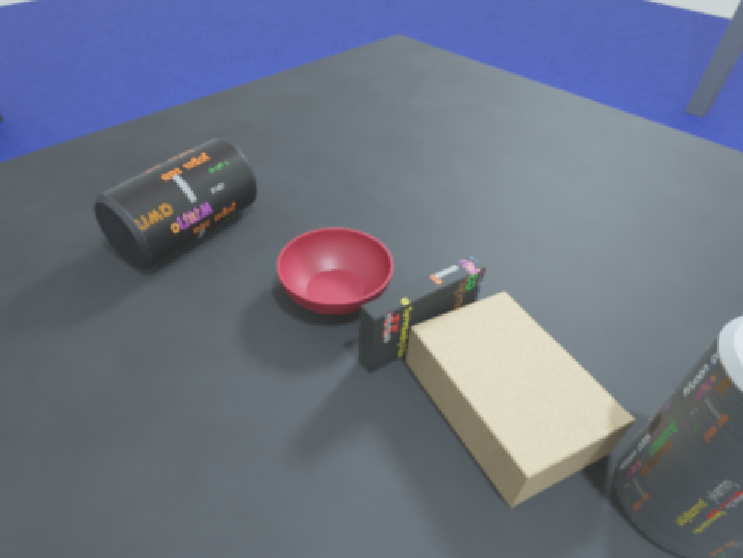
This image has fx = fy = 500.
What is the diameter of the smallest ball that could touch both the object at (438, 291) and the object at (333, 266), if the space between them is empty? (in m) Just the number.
0.023
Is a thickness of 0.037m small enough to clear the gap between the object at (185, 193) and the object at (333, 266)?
Yes.
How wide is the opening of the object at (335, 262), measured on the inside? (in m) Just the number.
0.083
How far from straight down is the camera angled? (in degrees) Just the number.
47
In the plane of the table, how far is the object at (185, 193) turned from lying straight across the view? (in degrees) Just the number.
54
